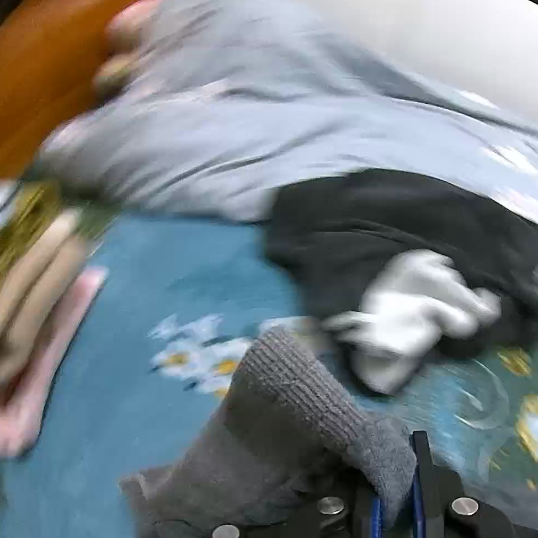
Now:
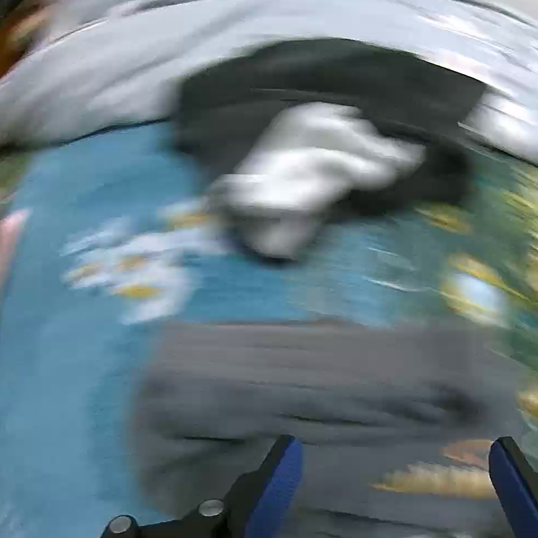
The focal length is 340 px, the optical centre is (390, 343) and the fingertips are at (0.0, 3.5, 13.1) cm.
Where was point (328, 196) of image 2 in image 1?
[429, 343]
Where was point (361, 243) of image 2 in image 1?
[450, 384]
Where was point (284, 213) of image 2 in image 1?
[397, 356]
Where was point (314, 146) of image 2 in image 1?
[422, 295]
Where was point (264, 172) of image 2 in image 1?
[381, 314]
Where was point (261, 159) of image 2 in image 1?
[378, 300]
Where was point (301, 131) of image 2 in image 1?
[411, 278]
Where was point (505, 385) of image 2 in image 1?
out of view
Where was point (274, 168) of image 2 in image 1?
[390, 311]
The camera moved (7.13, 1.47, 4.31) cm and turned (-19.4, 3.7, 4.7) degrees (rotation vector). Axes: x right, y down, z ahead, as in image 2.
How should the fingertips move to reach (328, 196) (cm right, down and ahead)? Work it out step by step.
In image 1: (429, 343)
Lens distortion: too large to triangulate
Depth ≈ 28.1 cm
Right of the camera ≈ -5.6 cm
Down from the camera ≈ -13.2 cm
Offset = (right, down, depth) − fingertips = (-5.6, -13.2, 28.1) − (0.0, 3.5, 13.1) = (-5.6, -16.7, 15.0) cm
Between the fingers? no
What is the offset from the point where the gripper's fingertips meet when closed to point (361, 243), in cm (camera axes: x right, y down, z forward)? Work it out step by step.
In image 1: (450, 384)
Lens distortion: small
Without the rotation = (450, 384) rotated by (19.4, -3.7, -4.7) degrees = (427, 263)
Parallax in x = 427 − 361 = 66 px
Pixels from centre = 427 − 390 = 37 px
Depth = (focal length × move right − pixels from centre × move ahead) / parallax = (340 × 7.13 − 37 × 4.31) / 66 = (2424.2 − 159.47) / 66 = 2264.73 / 66 = 34.3 cm
Right of the camera ≈ -3.0 cm
Down from the camera ≈ -10.5 cm
Offset = (right, down, depth) − fingertips = (-3.0, -10.5, 34.3) − (0.0, 3.5, 13.1) = (-3.0, -14.0, 21.2) cm
Between the fingers? no
